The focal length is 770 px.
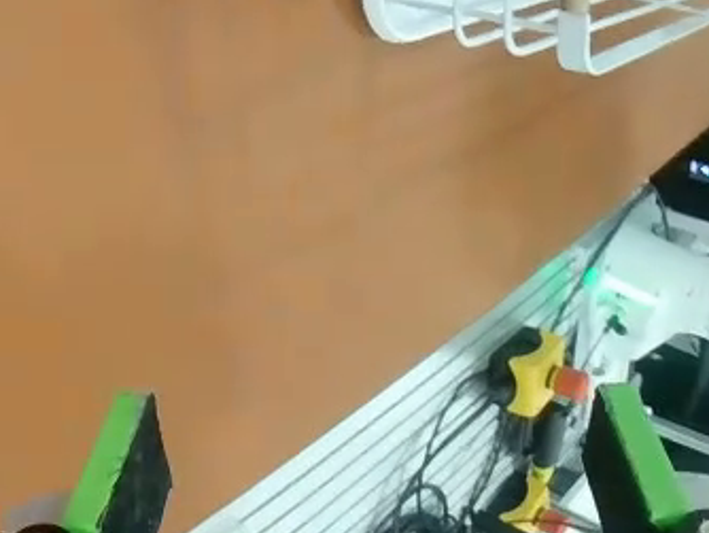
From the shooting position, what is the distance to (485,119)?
0.531 meters

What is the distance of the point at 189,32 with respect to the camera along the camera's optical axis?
12.97 inches

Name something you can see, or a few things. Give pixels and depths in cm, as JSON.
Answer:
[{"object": "bare table", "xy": [9, 98], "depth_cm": 27.7}]

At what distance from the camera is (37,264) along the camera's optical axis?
0.310 m

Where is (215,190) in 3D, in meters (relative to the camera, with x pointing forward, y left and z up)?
(0.372, 0.068, 0.037)

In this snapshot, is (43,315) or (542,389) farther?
(542,389)

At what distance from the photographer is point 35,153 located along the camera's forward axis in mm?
293

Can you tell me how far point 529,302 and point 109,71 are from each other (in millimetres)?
666

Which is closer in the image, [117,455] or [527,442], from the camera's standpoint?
[117,455]

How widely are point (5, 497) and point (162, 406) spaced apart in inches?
3.81

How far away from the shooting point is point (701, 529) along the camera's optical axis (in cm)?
9.6

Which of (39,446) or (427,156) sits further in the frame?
(427,156)

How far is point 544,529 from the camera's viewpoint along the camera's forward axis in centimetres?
100.4

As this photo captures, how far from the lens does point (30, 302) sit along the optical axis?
12.37 inches

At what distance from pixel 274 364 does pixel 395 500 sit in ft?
1.312

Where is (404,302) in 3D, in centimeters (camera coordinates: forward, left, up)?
(52.8, -3.4, -2.5)

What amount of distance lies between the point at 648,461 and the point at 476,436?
31.39 inches

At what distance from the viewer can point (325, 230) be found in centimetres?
44.3
